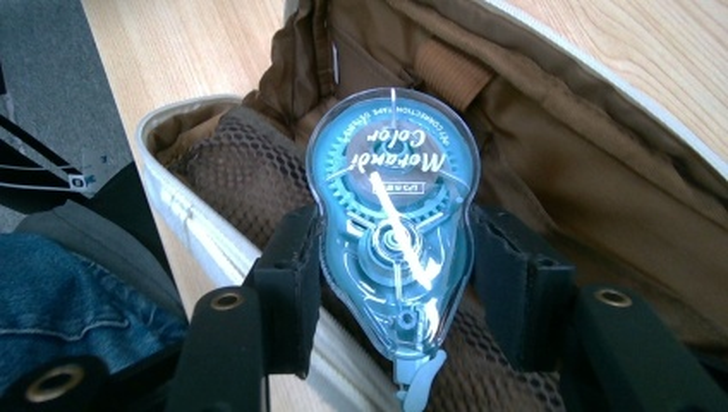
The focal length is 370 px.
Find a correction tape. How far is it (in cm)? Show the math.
Location: (392, 165)
Endpoints: (393, 90), (393, 359)
Span in pixels = 359 - 90 = 269 px
Actual span ≈ 6.4 cm
Depth = focal length * actual span / span in pixels = 370 * 6.4 / 269 = 8.8 cm
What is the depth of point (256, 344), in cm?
5.6
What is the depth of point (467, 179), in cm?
9.3
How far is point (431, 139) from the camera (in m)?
0.09
